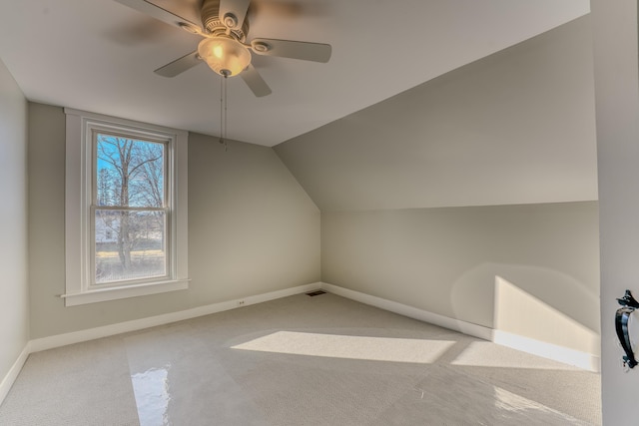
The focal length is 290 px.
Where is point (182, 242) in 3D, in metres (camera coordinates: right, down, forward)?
(-1.60, 0.35, 3.42)

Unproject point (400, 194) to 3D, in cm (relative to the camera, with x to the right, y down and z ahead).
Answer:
(97, -23, 352)

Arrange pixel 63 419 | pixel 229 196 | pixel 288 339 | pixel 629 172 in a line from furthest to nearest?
pixel 229 196 → pixel 288 339 → pixel 63 419 → pixel 629 172

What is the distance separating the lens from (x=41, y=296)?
2.69 m

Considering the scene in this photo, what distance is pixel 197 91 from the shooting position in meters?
2.43

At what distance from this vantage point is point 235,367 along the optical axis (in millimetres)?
2387

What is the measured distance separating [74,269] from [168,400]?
1.73 m

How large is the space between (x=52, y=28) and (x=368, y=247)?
365 cm

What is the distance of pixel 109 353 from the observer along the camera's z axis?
2.61m

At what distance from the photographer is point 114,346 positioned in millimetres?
2740

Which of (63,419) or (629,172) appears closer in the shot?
(629,172)

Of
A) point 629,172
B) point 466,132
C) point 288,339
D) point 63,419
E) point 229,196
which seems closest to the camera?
point 629,172

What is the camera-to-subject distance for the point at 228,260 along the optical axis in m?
3.82

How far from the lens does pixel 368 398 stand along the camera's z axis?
1997 mm

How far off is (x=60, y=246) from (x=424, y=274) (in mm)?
3773

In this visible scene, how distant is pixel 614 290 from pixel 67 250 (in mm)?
3727

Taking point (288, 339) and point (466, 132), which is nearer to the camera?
point (466, 132)

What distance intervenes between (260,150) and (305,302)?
2227 millimetres

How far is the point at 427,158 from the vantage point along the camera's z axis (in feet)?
9.49

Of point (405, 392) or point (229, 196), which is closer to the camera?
point (405, 392)

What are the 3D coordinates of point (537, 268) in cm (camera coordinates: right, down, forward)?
(196, 50, 264)

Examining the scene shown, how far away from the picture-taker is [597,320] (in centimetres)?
233

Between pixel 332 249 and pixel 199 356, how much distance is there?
2555mm
